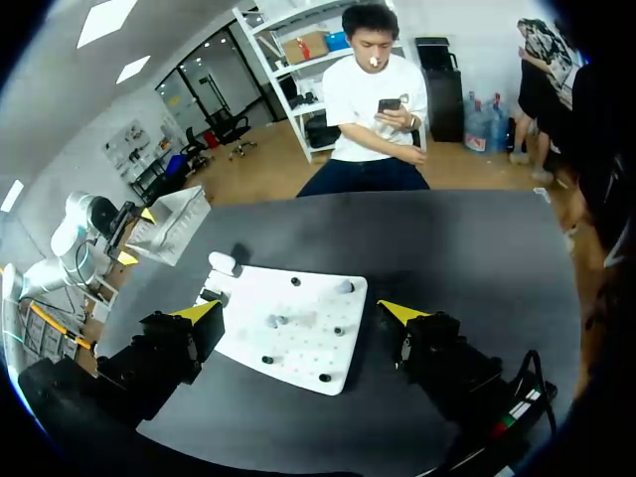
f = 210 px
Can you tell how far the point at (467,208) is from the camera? It's roughly 275 millimetres from the lens.
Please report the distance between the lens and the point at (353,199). Close to 390 millimetres.
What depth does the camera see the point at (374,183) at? 861 millimetres from the camera.
